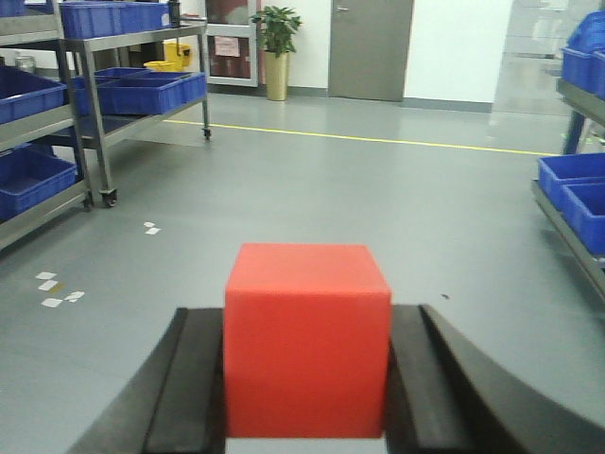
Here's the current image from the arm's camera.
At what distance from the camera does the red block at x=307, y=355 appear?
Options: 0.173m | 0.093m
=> 0.093m
